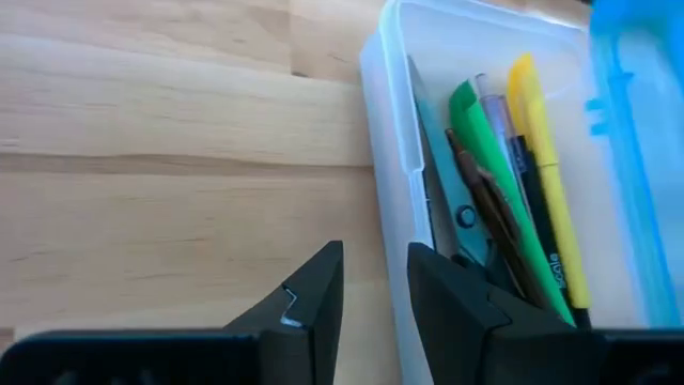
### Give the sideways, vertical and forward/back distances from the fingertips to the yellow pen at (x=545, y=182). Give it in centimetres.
right 8.2cm / up 0.7cm / forward 5.4cm

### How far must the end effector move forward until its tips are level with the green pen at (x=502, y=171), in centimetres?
4.7cm

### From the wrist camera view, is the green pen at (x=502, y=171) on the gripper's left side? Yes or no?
no

